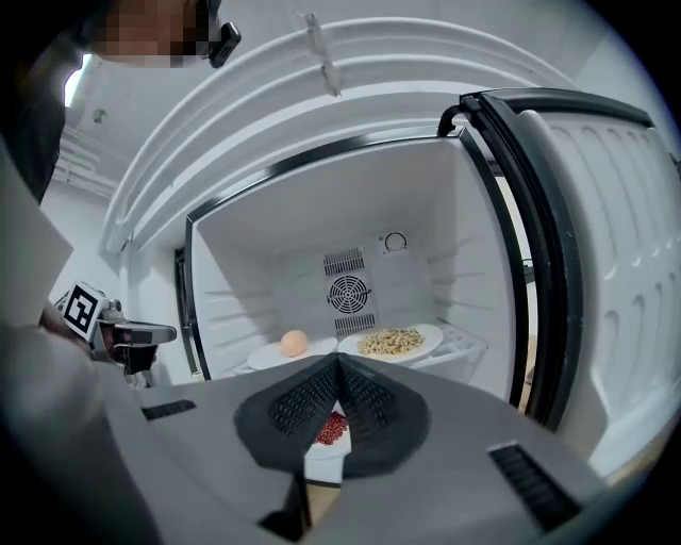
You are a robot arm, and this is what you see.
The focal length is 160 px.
What distance separates the open fridge near [267, 278] from the spot at pixel [361, 210]?
a. 25 centimetres b. 16 centimetres
Answer: a
The open fridge near [267, 278] is further than the spot at pixel [458, 205] by how much?
a. 5 centimetres b. 10 centimetres c. 19 centimetres
Answer: c
Looking at this photo, what's the depth of the spot at pixel [361, 210]?
a. 10 centimetres b. 16 centimetres c. 6 centimetres d. 25 centimetres
Answer: d
Estimate depth: the spot at pixel [321, 152].
a. 15 centimetres b. 7 centimetres c. 3 centimetres
Answer: a
Along the viewing direction, how far away is the spot at pixel [238, 325]?
a. 43 centimetres b. 14 centimetres c. 8 centimetres d. 24 centimetres
Answer: d
